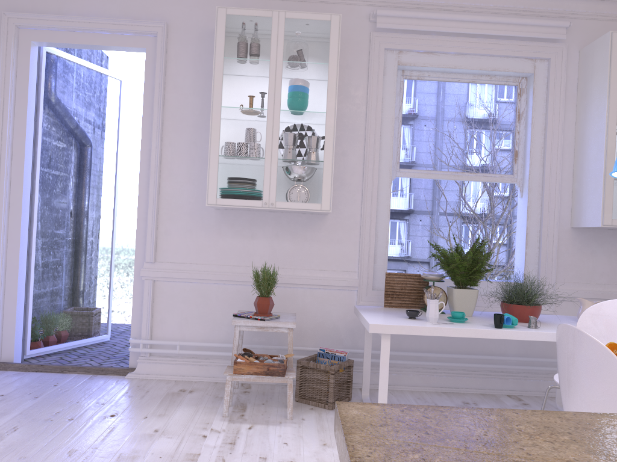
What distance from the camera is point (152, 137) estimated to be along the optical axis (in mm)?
3852

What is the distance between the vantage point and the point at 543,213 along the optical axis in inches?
155

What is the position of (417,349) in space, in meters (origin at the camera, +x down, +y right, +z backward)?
(0.87, 0.80, -3.91)

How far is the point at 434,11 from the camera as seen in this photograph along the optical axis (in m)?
3.92

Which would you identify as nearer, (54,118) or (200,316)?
(200,316)

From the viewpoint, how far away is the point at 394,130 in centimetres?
395

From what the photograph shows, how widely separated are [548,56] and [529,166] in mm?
821

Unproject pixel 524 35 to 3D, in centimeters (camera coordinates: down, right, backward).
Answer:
(-141, 155, -384)

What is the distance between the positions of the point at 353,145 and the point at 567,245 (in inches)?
68.5

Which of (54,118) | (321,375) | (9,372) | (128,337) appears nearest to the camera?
(321,375)

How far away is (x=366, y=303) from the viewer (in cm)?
389

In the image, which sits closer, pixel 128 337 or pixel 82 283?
pixel 82 283

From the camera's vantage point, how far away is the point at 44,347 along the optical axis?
4.23 metres

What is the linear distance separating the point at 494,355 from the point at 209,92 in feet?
9.29

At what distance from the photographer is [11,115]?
3.84m

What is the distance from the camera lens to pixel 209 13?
3879 mm

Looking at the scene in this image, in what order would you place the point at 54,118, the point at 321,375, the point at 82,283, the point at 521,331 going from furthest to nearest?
the point at 82,283
the point at 54,118
the point at 321,375
the point at 521,331

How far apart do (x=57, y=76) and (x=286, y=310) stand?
259cm

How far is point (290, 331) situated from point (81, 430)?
1.27 metres

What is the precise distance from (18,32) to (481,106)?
3464mm

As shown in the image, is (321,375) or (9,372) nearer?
(321,375)

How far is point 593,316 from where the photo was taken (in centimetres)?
273

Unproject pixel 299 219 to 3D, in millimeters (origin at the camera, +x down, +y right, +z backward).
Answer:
(-81, -64, -3890)
